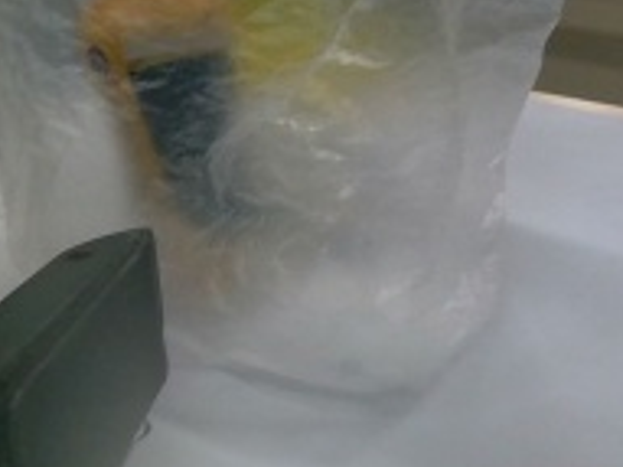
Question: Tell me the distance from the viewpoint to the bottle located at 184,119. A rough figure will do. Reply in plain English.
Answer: It's 27cm away.

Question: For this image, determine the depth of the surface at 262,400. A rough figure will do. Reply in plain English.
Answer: Depth: 28cm.

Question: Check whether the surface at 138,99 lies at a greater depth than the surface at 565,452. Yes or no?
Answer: Yes

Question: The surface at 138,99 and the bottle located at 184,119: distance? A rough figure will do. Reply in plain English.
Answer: Approximately 2cm.

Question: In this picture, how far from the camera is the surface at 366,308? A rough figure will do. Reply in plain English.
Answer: Close to 27cm.

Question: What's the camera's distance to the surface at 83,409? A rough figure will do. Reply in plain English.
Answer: Its depth is about 8cm.

